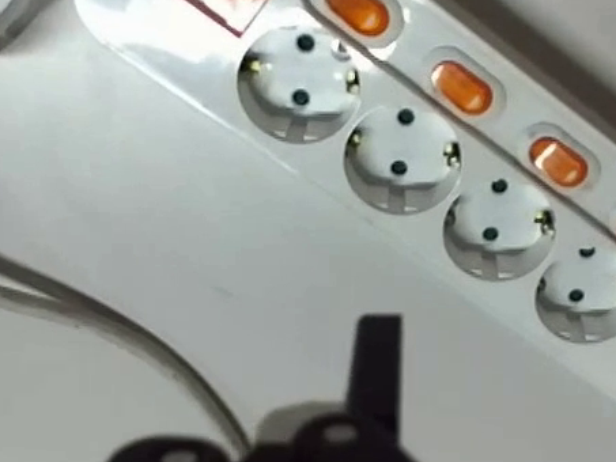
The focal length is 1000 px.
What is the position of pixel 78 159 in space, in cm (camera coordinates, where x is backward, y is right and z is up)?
(-38.3, -8.4, 2.6)

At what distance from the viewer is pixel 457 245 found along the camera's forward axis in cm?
35.6

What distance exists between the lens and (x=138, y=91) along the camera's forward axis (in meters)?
0.37

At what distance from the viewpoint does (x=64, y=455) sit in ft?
1.46

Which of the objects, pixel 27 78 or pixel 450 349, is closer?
pixel 27 78

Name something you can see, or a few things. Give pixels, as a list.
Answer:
- extension cable [483, 156]

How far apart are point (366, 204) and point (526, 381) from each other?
0.408ft

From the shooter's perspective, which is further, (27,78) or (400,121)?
(27,78)

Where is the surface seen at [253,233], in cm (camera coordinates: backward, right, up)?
(-38.9, -2.0, -0.1)

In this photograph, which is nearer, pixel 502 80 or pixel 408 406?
pixel 502 80

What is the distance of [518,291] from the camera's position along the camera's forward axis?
0.35 meters

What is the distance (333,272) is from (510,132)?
0.330 feet

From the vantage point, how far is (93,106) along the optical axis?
373 millimetres

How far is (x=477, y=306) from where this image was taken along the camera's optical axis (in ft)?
1.29

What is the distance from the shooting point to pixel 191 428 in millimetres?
431

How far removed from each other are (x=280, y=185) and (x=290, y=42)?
0.212ft

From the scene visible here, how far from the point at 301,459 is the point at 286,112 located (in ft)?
0.77

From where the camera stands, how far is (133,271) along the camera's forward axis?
401 mm
